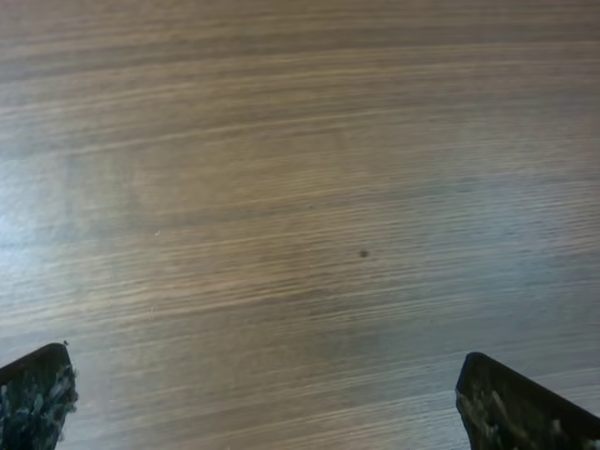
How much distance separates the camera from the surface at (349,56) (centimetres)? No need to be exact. 27 cm
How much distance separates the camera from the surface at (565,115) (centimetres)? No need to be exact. 30 cm
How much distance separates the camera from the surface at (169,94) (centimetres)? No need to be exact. 24 cm
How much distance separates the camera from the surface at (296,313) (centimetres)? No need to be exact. 26 cm
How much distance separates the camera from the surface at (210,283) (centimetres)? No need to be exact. 25 cm
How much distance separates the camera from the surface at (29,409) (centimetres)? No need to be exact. 8 cm
